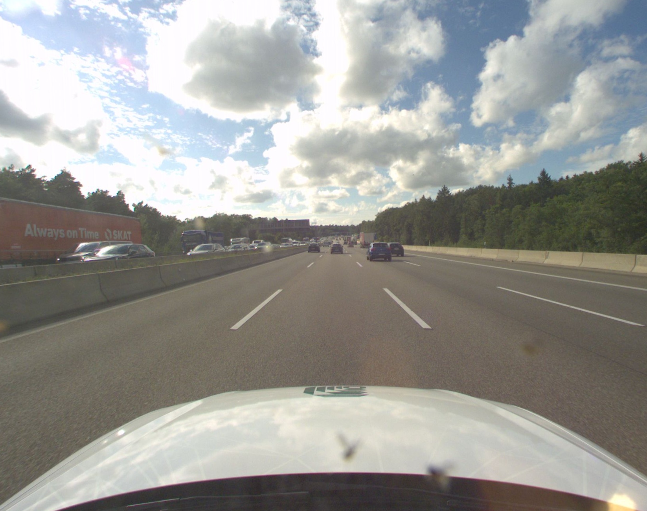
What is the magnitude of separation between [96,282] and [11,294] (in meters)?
2.61

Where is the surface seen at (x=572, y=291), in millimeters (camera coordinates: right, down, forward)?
(7227, 1025, 11003)

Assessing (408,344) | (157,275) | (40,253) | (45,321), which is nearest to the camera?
(408,344)

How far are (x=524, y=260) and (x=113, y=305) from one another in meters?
24.8

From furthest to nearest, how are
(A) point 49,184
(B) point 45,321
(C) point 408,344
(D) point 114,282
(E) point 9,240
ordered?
1. (A) point 49,184
2. (E) point 9,240
3. (D) point 114,282
4. (B) point 45,321
5. (C) point 408,344

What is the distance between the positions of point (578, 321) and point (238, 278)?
1329cm

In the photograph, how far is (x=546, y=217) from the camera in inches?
2898

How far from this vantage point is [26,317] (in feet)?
25.4

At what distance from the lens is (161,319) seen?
25.9 ft

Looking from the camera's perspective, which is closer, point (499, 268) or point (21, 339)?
point (21, 339)

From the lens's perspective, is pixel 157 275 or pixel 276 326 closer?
pixel 276 326

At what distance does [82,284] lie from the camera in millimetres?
9728

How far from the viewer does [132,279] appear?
476 inches

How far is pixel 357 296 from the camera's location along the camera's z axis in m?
10.9

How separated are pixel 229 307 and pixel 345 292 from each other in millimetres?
3977

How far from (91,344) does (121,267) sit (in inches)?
329

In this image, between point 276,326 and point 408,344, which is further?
point 276,326

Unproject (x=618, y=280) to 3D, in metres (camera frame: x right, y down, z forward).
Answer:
(10.69, 0.89, 13.69)

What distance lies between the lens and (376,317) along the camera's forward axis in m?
7.83

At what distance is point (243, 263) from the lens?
25583 millimetres

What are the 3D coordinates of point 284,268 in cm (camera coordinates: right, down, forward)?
(-237, 79, 2344)

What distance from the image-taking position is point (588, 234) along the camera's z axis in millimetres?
59912

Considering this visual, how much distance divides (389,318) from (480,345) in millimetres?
2383
